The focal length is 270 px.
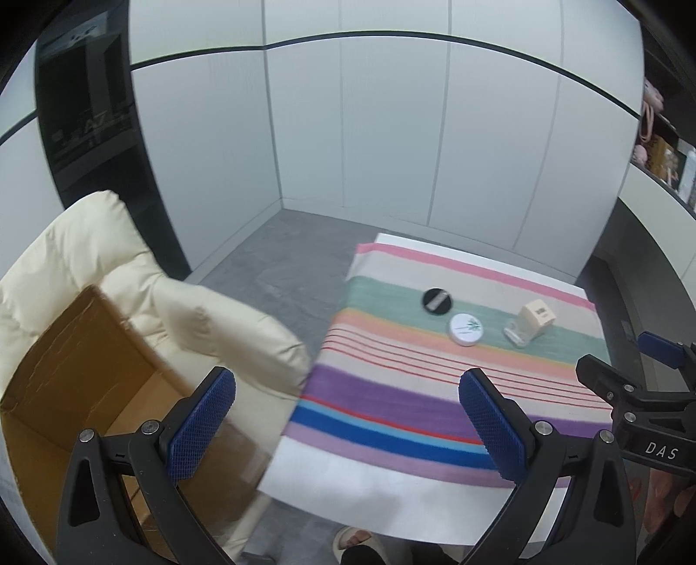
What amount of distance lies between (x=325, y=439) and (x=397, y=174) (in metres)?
1.194

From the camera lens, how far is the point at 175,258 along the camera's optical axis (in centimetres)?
98.9

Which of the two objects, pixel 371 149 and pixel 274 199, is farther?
pixel 274 199

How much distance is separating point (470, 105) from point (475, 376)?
116.6cm

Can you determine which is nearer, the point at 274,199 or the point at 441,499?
the point at 441,499

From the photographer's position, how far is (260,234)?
1429mm

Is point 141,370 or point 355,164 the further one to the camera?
point 355,164

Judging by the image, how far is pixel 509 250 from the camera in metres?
1.175

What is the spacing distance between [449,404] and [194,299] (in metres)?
0.400

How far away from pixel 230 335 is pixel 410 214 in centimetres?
117.4

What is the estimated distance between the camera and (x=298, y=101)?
1.079 m

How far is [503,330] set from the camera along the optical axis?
1.316ft

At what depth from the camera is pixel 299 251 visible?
130.5cm

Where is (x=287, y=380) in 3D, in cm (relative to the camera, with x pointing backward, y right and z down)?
(-35.4, -8.1, 12.1)

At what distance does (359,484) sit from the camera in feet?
0.836

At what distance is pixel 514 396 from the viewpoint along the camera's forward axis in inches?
12.50

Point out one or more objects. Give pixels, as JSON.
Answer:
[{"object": "cardboard box", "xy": [74, 382]}, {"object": "cream chair", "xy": [87, 260]}]

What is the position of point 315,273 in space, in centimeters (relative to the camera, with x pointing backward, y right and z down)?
(-119.3, -13.8, -8.9)
